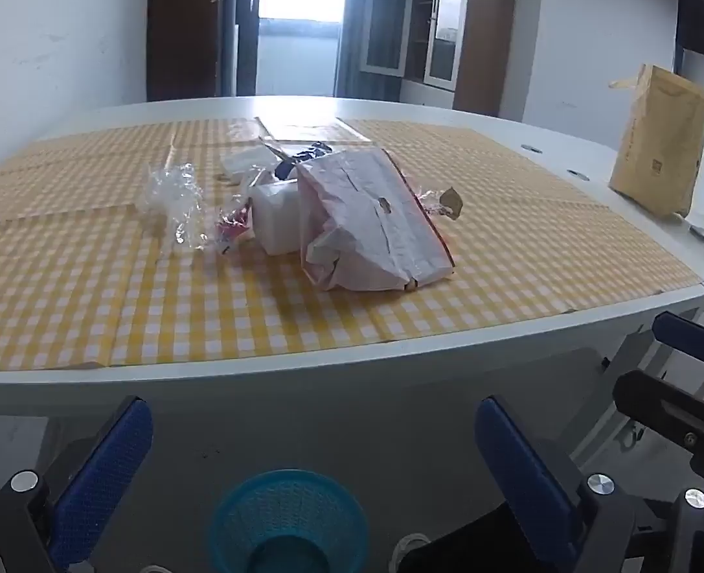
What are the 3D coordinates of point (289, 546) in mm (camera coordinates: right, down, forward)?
(-124, 573, 742)

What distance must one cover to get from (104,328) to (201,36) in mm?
2465

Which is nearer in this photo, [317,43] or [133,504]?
[133,504]

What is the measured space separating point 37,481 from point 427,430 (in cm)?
110.2

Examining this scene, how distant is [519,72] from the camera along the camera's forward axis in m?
2.313

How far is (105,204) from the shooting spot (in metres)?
0.392

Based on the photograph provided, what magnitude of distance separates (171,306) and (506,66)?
2964 millimetres

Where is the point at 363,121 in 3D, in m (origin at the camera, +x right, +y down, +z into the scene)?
(0.032, -0.387, 0.887)

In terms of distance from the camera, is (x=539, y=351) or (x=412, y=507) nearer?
(x=539, y=351)

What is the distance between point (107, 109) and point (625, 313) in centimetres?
130.7

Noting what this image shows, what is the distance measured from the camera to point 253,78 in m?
3.156

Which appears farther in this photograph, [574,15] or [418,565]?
[574,15]

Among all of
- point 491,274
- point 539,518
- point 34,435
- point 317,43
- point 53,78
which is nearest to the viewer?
point 539,518

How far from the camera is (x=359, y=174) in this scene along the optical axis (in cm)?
33.6

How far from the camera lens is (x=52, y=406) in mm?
198

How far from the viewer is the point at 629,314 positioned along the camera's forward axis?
0.328m

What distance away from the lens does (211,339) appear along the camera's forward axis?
247 mm

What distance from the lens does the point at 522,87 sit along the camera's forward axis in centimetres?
232.2

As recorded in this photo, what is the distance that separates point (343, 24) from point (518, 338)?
3.581m

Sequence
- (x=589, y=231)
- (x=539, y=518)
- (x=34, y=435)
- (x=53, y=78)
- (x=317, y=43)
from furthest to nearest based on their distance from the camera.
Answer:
(x=317, y=43) > (x=53, y=78) > (x=34, y=435) > (x=589, y=231) > (x=539, y=518)

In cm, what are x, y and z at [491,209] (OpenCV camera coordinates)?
(18.5, -10.1, 49.8)

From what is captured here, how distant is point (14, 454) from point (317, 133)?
3.193 ft

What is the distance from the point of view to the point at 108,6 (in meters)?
1.167
